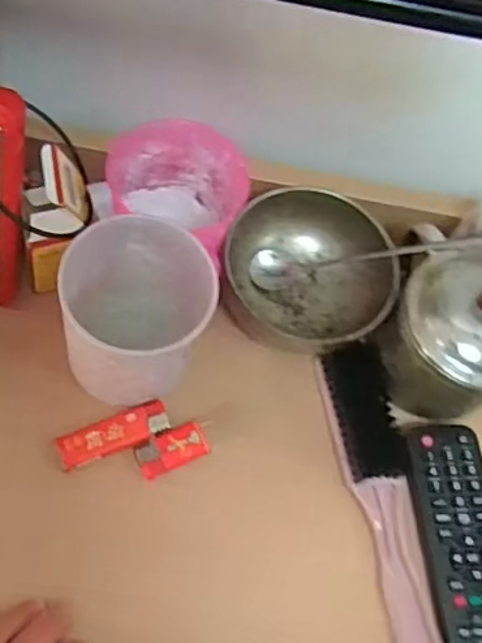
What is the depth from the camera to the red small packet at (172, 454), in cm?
48.6
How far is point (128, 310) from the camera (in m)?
0.425
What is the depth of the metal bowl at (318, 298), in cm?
50.9
